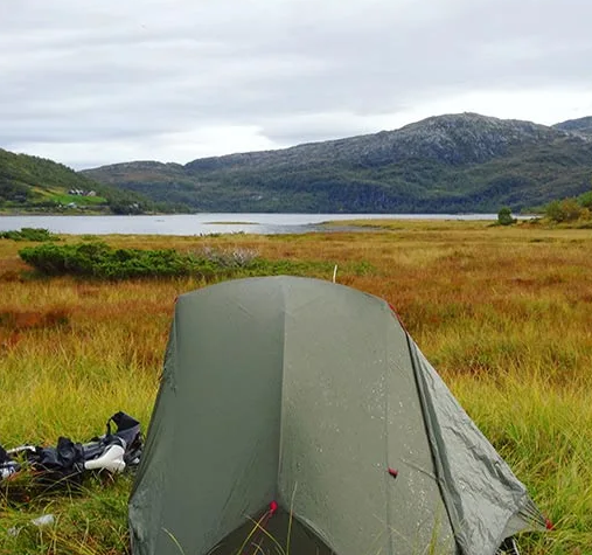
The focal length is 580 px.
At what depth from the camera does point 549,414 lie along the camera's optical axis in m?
5.09

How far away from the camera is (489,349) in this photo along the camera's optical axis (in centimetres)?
886

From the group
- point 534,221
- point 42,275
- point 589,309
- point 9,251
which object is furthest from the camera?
point 534,221

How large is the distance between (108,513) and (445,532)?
2.04m

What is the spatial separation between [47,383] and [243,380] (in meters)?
3.69

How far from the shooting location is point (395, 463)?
3.11 m

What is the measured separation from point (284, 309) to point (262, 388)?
1.69 ft

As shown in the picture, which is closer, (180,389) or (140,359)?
(180,389)

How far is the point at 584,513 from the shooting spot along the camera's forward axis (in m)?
3.70

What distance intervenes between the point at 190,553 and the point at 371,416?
47.0 inches

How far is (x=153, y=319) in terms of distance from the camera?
1061cm

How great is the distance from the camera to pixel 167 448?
3.25 m

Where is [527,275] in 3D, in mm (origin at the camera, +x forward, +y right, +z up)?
(17630, 6895, 56)

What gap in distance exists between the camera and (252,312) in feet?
11.6

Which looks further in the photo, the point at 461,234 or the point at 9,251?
the point at 461,234

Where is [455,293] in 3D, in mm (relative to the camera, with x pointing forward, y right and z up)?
(13634, 3706, -389)

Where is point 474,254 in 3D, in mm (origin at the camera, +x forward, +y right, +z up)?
(25213, 7628, 980)

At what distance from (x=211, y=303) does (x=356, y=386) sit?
3.57 feet

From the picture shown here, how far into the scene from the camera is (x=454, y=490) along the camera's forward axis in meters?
3.31

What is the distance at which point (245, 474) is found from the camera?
287 centimetres

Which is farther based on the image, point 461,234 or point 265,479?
point 461,234

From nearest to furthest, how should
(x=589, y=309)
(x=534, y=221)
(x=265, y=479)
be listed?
(x=265, y=479) < (x=589, y=309) < (x=534, y=221)

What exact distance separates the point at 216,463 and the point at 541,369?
244 inches
